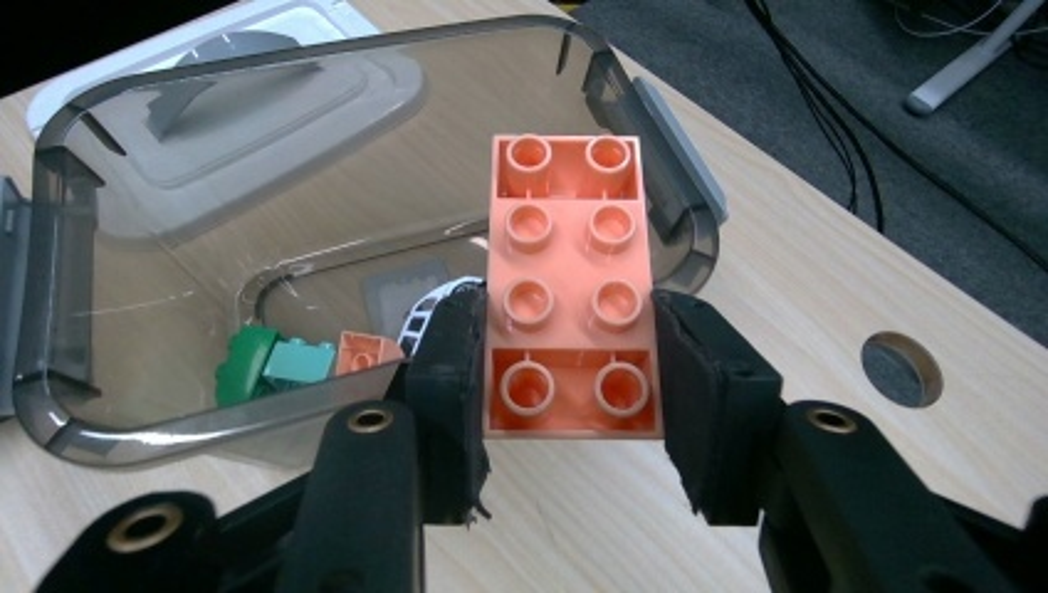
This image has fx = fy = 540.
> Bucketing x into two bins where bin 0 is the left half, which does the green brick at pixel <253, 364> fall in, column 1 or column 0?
column 0
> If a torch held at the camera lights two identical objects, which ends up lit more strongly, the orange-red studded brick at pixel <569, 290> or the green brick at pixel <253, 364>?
the orange-red studded brick
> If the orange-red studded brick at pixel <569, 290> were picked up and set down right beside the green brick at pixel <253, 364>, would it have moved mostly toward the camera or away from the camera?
away from the camera
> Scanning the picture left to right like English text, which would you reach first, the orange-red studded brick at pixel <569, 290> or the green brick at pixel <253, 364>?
the green brick
